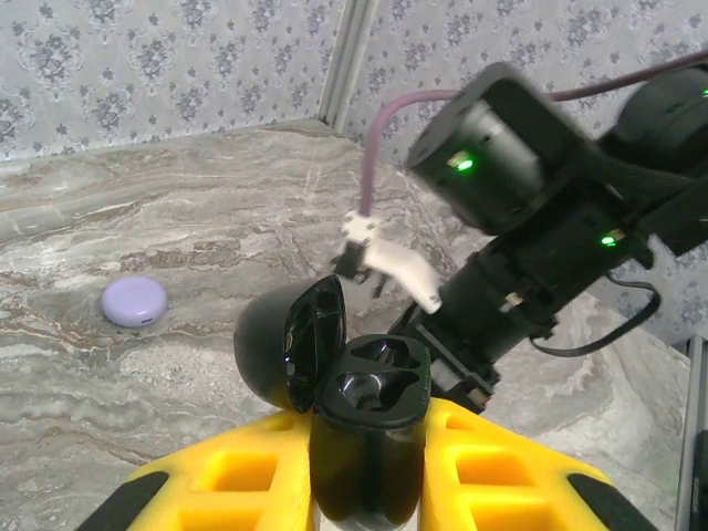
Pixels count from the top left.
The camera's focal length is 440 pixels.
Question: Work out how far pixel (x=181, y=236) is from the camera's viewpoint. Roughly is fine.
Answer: about 46 cm

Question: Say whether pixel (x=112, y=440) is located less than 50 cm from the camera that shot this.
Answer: yes

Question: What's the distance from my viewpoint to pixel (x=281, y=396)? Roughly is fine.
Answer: about 7 cm

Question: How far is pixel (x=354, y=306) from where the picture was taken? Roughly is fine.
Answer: about 46 cm

